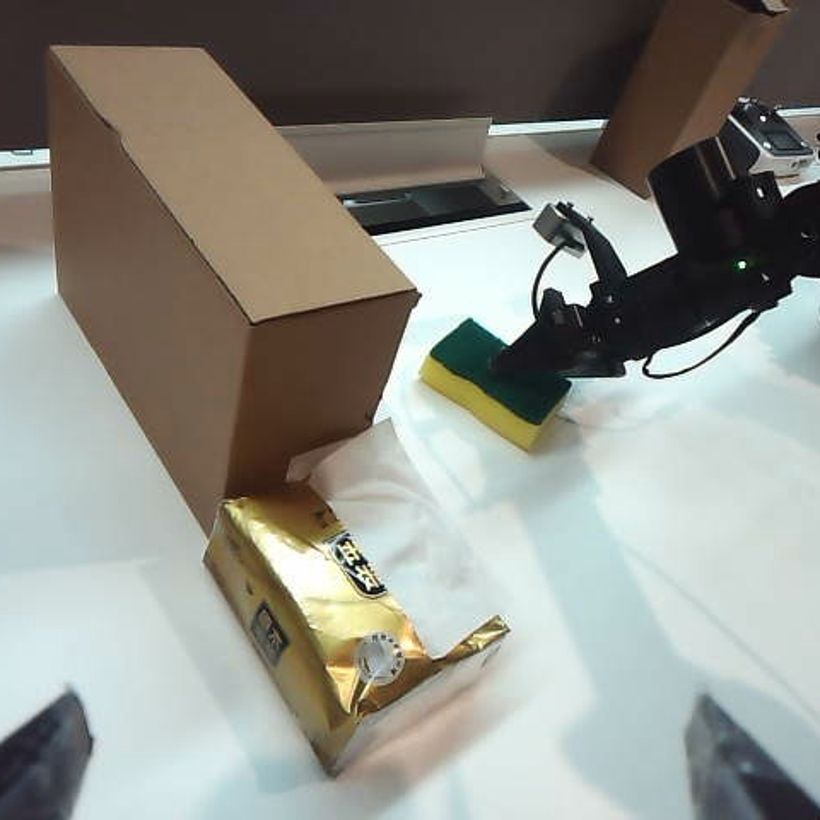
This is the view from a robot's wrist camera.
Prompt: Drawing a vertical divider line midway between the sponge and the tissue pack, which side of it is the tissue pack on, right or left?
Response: left

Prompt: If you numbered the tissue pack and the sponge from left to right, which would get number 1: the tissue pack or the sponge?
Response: the tissue pack

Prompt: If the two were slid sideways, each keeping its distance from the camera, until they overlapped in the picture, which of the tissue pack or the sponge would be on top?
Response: the tissue pack

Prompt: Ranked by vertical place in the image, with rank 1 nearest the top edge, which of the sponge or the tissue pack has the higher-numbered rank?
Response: the tissue pack

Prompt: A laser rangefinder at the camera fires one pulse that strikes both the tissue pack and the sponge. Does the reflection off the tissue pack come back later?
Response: no

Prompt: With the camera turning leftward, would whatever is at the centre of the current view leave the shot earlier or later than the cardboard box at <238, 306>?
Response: earlier

